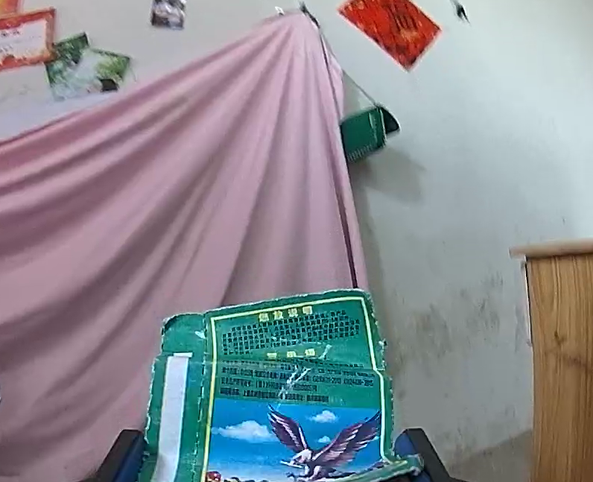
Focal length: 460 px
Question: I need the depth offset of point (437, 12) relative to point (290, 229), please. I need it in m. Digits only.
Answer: 0.44

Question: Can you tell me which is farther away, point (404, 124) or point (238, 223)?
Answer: point (404, 124)

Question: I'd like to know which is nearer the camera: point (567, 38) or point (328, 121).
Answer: point (328, 121)

